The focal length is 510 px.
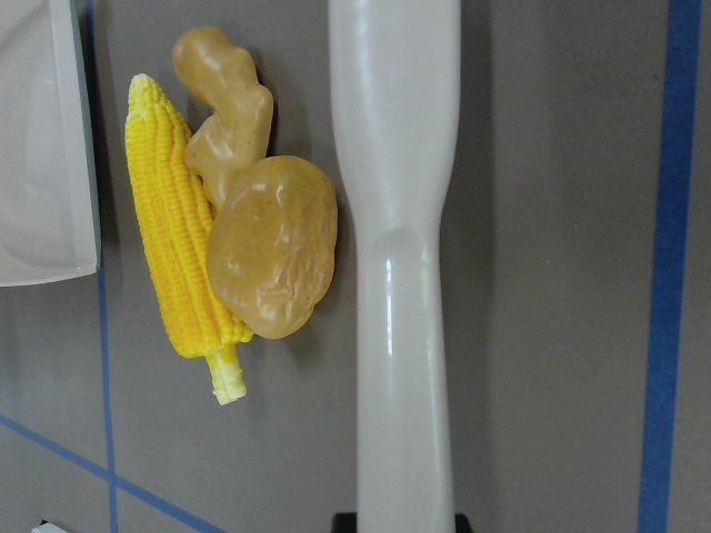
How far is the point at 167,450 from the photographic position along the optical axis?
1.260ft

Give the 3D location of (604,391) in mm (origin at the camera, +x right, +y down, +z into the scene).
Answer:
(100, 51, 206)

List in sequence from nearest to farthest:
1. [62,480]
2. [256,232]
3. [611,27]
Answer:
[611,27] → [256,232] → [62,480]

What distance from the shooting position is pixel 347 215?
0.271 metres

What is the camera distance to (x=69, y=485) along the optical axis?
0.481 m

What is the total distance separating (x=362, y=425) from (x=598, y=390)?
0.389 feet

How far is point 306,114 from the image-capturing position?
0.923 feet

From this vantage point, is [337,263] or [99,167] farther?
[99,167]

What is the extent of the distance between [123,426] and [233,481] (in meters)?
0.131

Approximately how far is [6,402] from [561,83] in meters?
0.617

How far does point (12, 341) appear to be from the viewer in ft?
1.738

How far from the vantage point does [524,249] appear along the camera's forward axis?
0.220 metres

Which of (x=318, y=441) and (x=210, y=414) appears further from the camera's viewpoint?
(x=210, y=414)

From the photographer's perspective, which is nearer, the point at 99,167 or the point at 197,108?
the point at 197,108

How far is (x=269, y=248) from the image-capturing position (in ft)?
0.787

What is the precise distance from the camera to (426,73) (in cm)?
14.4

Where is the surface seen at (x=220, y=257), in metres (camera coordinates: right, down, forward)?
(-0.068, -0.004, 0.255)

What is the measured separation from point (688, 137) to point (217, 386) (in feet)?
0.830

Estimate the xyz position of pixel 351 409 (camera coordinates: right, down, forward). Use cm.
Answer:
(-0.3, 7.9, 28.0)

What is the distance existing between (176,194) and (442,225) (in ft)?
0.510

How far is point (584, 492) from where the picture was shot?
0.214 meters

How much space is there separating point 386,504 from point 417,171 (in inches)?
3.51

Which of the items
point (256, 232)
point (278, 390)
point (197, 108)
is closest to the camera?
point (256, 232)
